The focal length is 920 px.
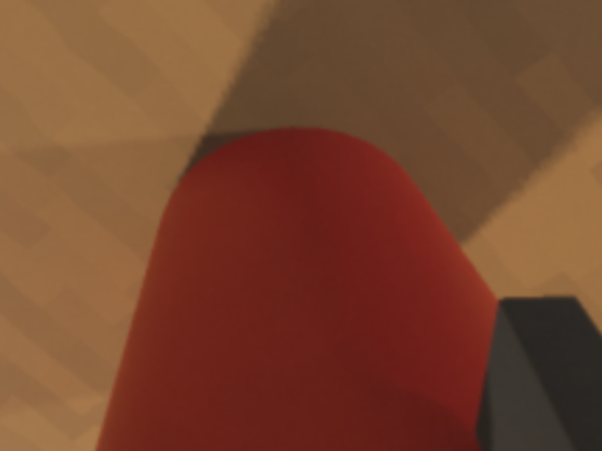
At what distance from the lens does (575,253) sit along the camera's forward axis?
0.719ft

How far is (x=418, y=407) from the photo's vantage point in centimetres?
11.1

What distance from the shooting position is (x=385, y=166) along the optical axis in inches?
7.37

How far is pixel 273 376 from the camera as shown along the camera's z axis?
0.118 meters

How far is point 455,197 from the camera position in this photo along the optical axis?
208 millimetres

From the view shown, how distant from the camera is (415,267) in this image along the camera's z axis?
145mm

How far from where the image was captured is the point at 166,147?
0.193m
